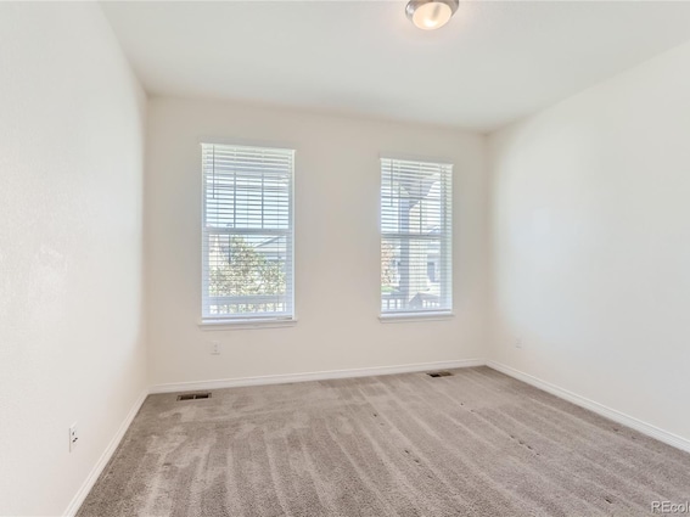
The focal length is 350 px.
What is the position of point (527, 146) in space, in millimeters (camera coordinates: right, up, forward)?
(1810, 1110, 3534)

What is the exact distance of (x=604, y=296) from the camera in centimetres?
279

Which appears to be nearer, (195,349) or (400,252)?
(195,349)

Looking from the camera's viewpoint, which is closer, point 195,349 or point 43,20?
point 43,20

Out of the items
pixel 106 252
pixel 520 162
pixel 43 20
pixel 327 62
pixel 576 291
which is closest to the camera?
pixel 43 20

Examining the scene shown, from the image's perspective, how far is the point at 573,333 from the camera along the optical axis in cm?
304

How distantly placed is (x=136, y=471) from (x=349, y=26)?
2.87 m

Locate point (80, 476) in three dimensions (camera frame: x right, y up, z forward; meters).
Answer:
(-1.31, -1.08, 1.74)

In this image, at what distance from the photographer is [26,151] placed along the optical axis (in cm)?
129

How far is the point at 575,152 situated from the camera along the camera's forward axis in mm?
3034

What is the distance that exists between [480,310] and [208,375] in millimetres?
2947

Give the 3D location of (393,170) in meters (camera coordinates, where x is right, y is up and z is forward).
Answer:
(0.52, 0.93, 3.76)

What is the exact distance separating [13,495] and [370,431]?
6.14 ft

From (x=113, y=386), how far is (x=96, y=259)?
33.2 inches

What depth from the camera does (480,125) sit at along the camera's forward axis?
3815mm

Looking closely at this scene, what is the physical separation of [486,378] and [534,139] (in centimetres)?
240

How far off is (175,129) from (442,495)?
3.38 meters

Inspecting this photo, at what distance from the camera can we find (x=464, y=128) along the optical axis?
3.88m

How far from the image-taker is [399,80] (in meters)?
2.83

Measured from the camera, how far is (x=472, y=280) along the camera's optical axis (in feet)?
13.2

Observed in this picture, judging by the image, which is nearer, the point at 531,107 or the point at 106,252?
the point at 106,252

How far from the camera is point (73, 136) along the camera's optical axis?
1.67 metres

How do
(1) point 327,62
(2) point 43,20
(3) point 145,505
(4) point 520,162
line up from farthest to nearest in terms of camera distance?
1. (4) point 520,162
2. (1) point 327,62
3. (3) point 145,505
4. (2) point 43,20
